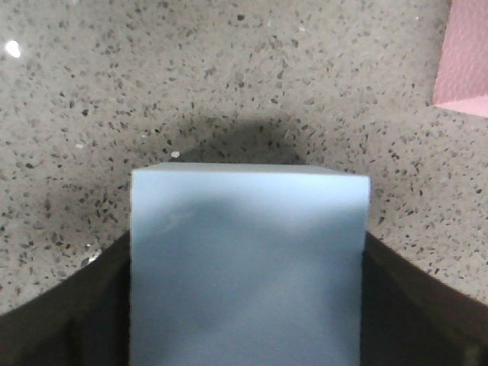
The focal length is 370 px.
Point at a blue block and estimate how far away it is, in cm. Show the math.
Position in the image: (246, 251)
Edges: (132, 264), (361, 265)
Size in pixels = √((361 - 132)² + (265 - 264)²) = 229 px
Real size ≈ 5.9 cm
Distance from the camera = focal length × real size / size in pixels = 370 × 5.9 / 229 = 9.5 cm
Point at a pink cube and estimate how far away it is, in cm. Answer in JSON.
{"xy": [461, 83], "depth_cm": 14.8}
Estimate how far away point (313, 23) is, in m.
0.158
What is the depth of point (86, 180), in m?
0.149
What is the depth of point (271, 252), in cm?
9.6
